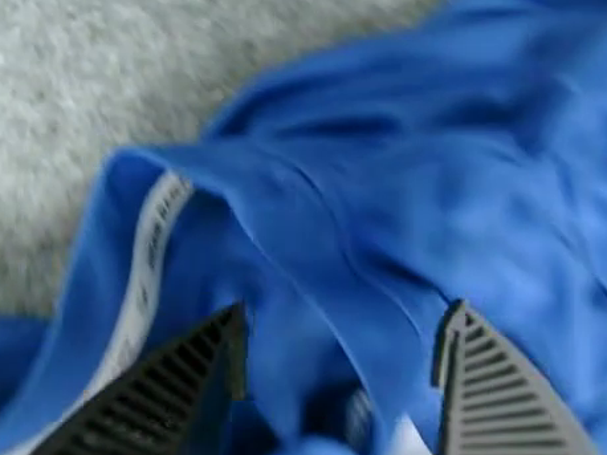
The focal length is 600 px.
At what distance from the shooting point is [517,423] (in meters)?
0.089

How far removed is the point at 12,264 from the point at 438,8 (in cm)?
13.6

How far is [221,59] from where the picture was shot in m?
0.164

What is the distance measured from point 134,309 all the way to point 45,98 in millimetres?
66

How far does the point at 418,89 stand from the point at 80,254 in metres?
0.095

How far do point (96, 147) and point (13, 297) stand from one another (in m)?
0.045

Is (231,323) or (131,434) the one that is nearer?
(131,434)

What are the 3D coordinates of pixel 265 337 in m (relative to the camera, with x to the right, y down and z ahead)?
(-0.009, 0.026, 0.139)

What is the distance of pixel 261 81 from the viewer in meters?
0.156

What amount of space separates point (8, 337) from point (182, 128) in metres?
0.069

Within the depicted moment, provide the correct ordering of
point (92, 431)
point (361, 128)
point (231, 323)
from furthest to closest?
point (361, 128)
point (231, 323)
point (92, 431)

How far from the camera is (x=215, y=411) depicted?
10.9 cm

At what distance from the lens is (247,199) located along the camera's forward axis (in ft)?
0.414

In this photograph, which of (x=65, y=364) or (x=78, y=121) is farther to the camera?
(x=78, y=121)

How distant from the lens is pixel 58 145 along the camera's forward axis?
0.516 ft

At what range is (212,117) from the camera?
163 millimetres

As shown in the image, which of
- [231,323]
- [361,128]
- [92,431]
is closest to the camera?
[92,431]

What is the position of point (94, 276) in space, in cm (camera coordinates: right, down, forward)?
(-4.8, 1.1, 13.5)

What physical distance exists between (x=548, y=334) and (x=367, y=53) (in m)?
0.084

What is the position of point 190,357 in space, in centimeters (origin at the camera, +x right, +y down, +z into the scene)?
(-2.1, 2.4, 11.2)

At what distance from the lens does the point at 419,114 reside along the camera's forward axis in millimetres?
156

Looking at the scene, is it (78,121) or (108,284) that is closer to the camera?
(108,284)

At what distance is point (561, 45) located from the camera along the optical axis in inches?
6.23
